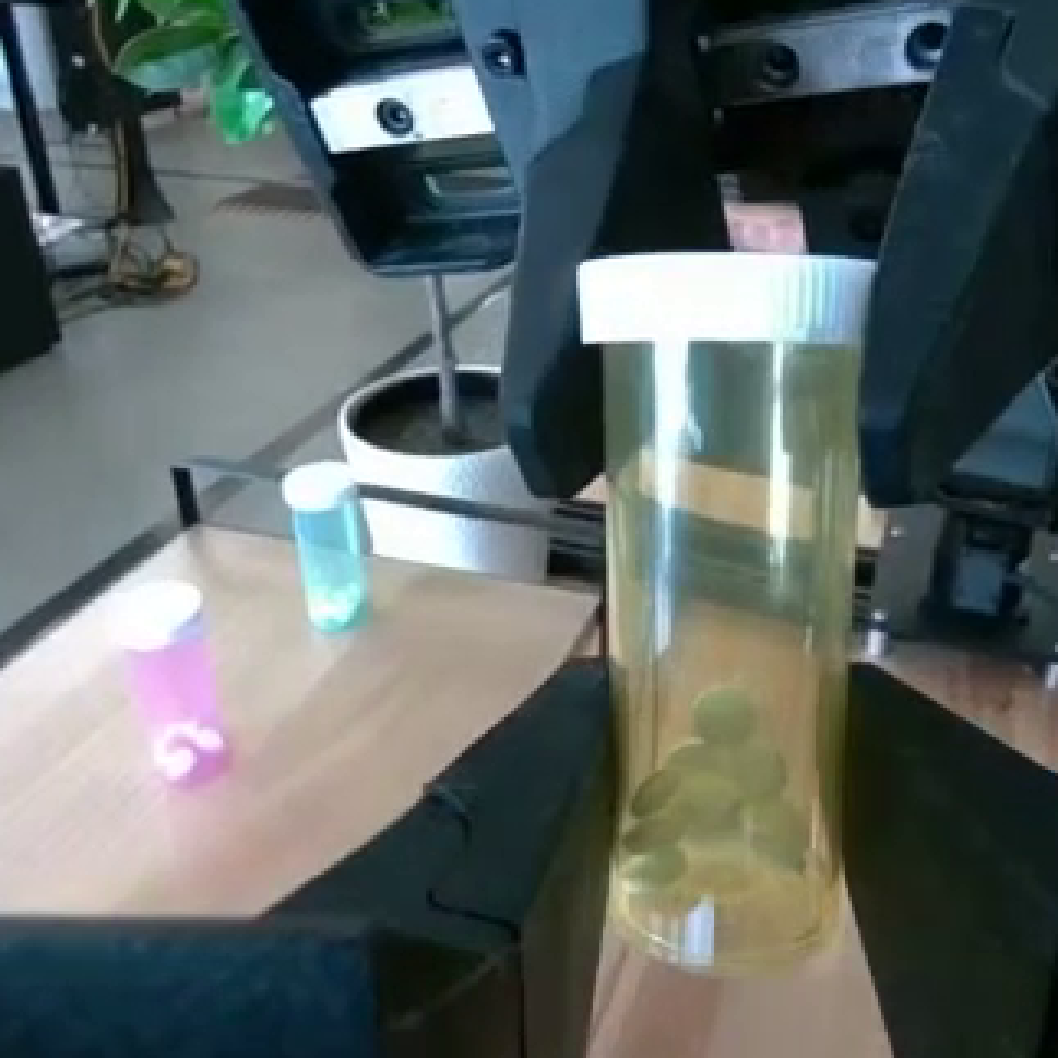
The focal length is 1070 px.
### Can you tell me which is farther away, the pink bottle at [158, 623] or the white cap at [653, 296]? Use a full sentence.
Of the pink bottle at [158, 623] and the white cap at [653, 296], the one sitting further away is the pink bottle.

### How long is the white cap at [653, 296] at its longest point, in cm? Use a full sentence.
A ruler laid along the white cap at [653, 296] would read about 2.5cm.

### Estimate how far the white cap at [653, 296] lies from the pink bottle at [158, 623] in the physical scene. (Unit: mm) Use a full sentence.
The 3D distance between the pink bottle at [158, 623] and the white cap at [653, 296] comes to 279mm.

